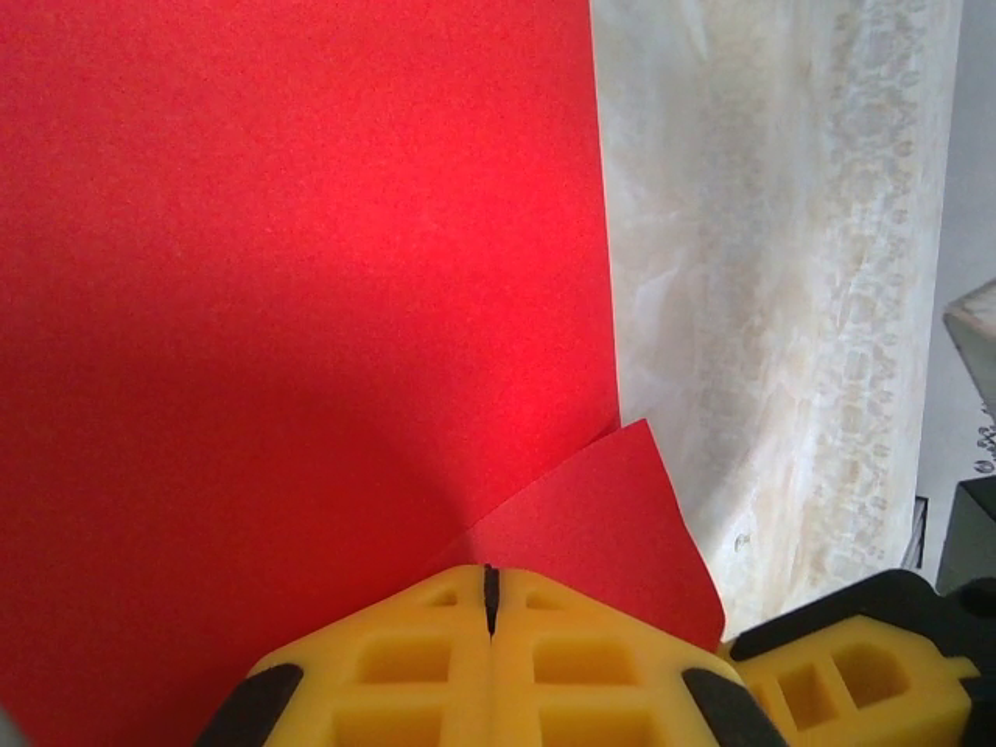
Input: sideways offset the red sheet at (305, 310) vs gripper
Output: 22 millimetres left
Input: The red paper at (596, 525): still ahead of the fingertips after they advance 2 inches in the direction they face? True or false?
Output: False
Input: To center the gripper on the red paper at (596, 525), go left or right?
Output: Right
